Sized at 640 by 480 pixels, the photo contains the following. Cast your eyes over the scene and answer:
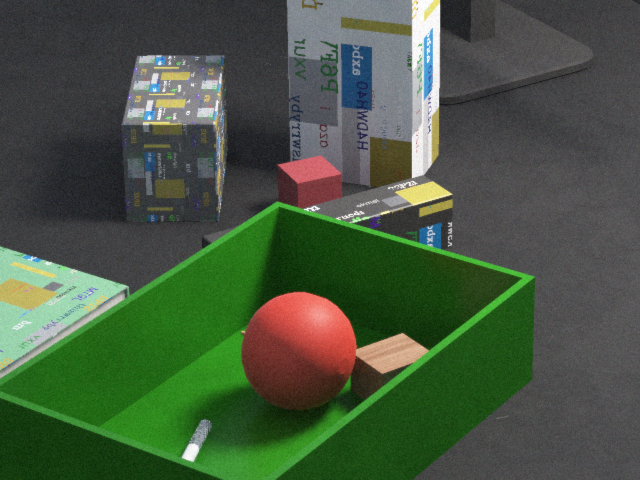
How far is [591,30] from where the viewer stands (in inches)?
83.88

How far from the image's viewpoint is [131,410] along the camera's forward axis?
156.7 centimetres

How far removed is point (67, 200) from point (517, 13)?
49.3 cm

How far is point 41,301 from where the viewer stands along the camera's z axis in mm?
1663

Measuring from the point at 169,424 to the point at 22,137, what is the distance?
46.4cm

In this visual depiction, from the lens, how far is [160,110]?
1.796 meters

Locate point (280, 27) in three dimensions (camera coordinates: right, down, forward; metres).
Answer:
(-0.034, -0.184, 2.146)

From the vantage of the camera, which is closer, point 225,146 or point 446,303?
point 446,303

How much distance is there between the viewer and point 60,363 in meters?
1.499

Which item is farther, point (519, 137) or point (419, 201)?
point (519, 137)

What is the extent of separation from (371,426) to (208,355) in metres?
0.221

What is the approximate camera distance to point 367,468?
4.739 feet

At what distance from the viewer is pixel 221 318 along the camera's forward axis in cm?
163.7

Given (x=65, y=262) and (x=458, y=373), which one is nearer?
(x=458, y=373)

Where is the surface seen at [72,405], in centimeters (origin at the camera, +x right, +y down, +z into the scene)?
(-15.2, 10.2, 152.0)

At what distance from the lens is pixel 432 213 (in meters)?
1.748

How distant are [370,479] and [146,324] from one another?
0.200 meters
